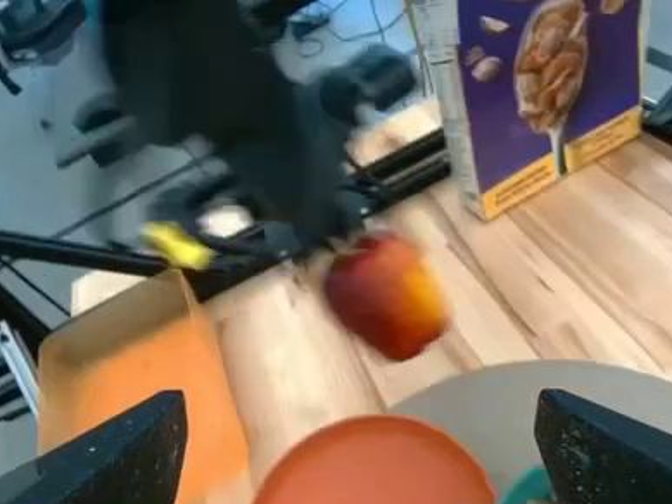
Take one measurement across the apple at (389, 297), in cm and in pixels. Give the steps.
True size: about 7.7 cm
Edges: (351, 248), (427, 346)
Apparent size = sqrt((427 - 351)^2 + (346 - 248)^2) = 124 px
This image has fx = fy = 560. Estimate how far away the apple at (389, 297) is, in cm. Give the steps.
Distance = focal length * true size / apparent size = 560 * 7.7 / 124 = 34.8 cm
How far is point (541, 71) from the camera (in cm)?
51.9
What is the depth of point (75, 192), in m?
2.876
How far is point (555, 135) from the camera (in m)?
0.569
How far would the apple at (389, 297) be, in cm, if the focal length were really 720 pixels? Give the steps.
Distance = focal length * true size / apparent size = 720 * 7.7 / 124 = 44.7 cm
